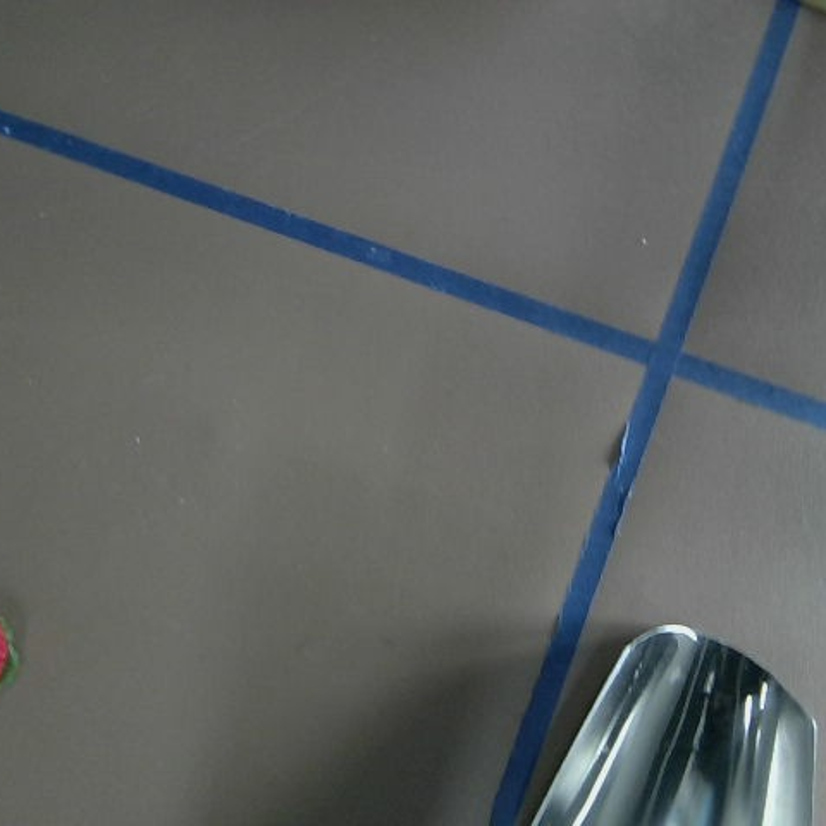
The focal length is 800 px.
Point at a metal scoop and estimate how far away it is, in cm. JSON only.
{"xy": [694, 739], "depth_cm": 27.4}
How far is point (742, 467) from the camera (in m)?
0.304
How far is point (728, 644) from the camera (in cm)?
29.1
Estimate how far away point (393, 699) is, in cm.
30.0
